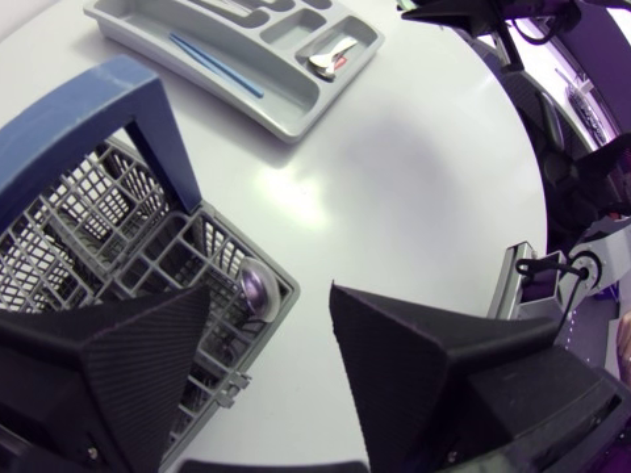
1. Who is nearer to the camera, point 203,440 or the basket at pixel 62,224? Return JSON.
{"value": "basket at pixel 62,224"}
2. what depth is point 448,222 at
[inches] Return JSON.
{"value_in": 13.4}
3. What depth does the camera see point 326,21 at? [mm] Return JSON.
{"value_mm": 337}
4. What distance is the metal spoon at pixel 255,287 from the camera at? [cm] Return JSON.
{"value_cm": 11.4}
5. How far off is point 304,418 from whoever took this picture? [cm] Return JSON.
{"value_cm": 23.0}
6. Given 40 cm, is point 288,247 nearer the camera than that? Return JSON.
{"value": true}
